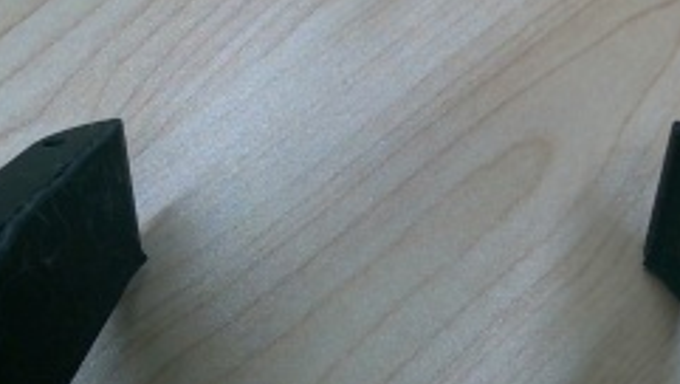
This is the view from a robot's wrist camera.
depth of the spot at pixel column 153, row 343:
96 millimeters.
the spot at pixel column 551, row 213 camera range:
103 millimeters.
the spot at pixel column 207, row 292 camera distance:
99 millimeters.
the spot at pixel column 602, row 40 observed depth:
115 millimeters.
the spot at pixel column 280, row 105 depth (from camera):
111 millimeters.
